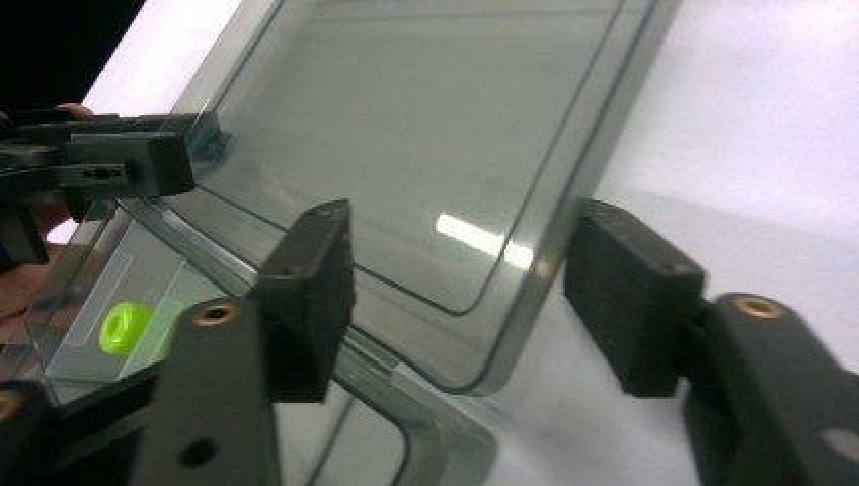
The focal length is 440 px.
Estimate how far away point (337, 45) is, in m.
0.212
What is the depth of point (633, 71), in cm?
12.5
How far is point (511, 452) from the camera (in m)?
0.106
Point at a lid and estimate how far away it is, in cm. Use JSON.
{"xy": [416, 108], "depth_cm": 16.6}
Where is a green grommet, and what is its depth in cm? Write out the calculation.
Pixel: (130, 314)
Endpoints: (109, 353), (134, 303)
Span in the image = sqrt((134 - 109)**2 + (353 - 303)**2) = 56 px
Real span ~ 1.8 cm
Depth = focal length * real span / span in the image = 440 * 1.8 / 56 = 14.1 cm
